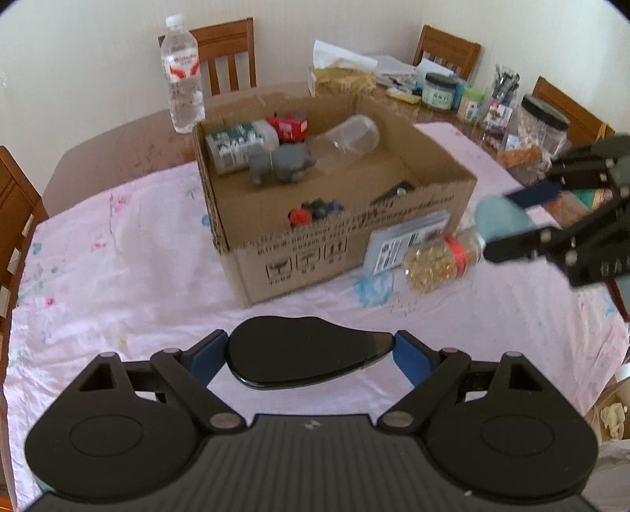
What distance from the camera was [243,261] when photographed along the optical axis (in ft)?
0.651

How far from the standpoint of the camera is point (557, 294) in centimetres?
25.9

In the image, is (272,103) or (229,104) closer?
(272,103)

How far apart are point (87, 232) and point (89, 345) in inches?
6.57

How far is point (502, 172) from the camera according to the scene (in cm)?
39.7

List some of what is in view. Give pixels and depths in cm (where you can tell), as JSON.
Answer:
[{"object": "black teardrop-shaped tape dispenser", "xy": [303, 353], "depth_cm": 13.4}, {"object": "labelled bottle", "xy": [236, 146], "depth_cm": 31.5}, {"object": "clear cup", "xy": [347, 140]}, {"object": "cardboard box", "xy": [347, 236], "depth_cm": 22.8}, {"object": "pink tablecloth", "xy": [118, 276], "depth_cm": 25.9}, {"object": "flat clear case", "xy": [406, 240]}]

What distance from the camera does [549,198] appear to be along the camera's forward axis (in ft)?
0.512

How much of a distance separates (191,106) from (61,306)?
1.231ft

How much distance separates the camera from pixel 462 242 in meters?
0.244

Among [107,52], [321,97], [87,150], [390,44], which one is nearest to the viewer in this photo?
[321,97]

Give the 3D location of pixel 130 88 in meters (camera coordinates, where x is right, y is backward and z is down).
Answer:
(-0.745, -0.872, -0.726)

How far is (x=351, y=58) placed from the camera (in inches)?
18.02

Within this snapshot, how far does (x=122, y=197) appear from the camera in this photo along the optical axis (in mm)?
337

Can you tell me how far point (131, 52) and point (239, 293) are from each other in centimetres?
119.9

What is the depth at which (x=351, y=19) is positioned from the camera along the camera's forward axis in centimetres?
101.1

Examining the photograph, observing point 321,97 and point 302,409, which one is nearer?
point 302,409

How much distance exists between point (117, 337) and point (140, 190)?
8.52 inches

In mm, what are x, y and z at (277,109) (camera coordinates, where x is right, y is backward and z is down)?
(-47, -360, -212)
